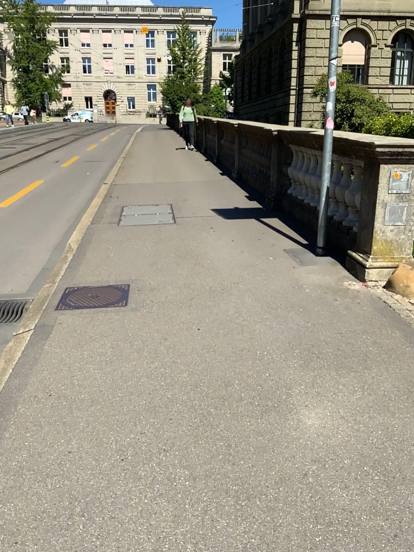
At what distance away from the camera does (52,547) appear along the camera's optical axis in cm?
166

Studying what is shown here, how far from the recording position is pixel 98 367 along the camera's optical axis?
9.22 ft

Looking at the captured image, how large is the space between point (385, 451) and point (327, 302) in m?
1.70

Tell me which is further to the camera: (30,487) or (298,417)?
(298,417)

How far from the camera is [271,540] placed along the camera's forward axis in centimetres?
167

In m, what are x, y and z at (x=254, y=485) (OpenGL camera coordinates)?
(0.18, -0.78, -1.91)

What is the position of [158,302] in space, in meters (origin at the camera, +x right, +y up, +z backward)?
(-0.35, -0.19, -3.74)

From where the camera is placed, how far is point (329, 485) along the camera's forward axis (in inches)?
75.1

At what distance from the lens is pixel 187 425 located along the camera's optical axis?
2.29 m

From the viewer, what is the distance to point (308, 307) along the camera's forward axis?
3624 millimetres

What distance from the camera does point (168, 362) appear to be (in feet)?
9.35

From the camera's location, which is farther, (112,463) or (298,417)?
(298,417)

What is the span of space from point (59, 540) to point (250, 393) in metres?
1.13

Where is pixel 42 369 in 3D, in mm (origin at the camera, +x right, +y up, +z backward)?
(-900, -515, -2804)

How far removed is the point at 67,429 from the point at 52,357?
2.44 ft

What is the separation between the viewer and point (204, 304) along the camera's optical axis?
369cm

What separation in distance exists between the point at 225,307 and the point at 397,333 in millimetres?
1142

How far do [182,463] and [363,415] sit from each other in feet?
2.84

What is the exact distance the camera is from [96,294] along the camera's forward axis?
3.84m

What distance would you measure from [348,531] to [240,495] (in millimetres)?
388
